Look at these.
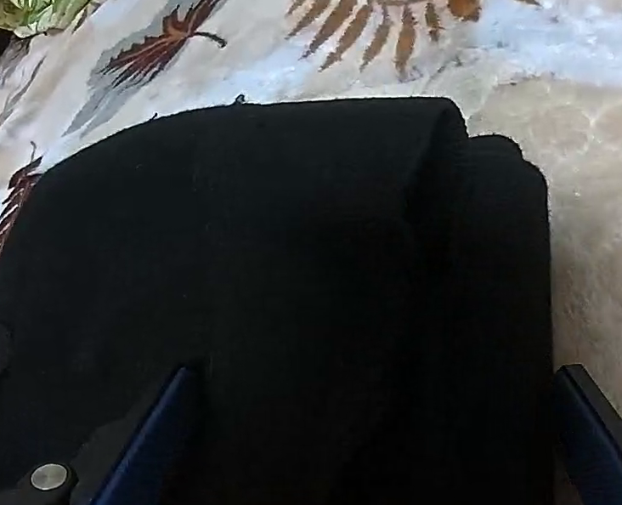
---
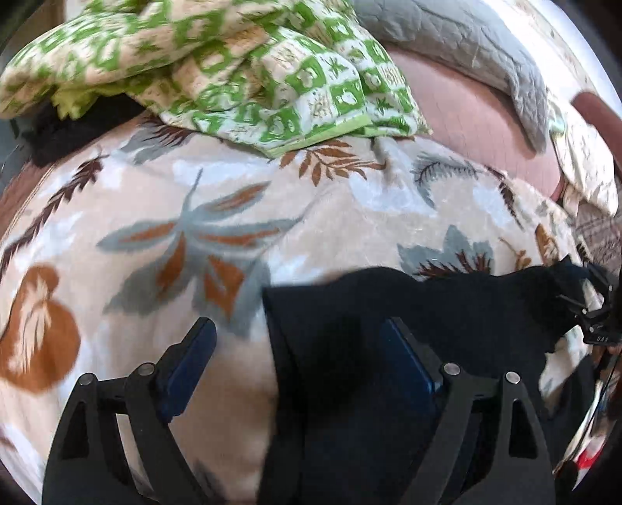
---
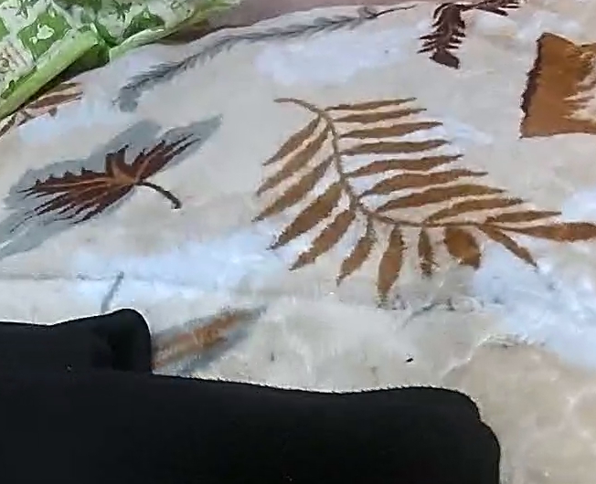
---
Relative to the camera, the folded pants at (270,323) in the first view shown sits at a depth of 0.117 m.
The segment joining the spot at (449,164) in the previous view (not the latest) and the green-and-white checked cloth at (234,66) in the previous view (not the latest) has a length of 0.334 m.
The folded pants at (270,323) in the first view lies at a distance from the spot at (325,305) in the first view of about 0.013 m.
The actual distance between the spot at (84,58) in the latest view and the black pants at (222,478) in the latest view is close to 0.459 m.
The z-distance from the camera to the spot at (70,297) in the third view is 0.239 m.
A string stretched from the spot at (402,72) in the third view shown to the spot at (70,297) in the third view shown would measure 0.233 m.
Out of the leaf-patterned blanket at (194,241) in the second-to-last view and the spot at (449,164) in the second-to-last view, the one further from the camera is the spot at (449,164) in the second-to-last view.
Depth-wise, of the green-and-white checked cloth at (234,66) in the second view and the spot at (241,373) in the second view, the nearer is the spot at (241,373) in the second view.
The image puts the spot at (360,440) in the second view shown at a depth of 0.098 m.
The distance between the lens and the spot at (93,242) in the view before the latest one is 0.149 m.
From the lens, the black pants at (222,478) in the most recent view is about 0.125 m away.
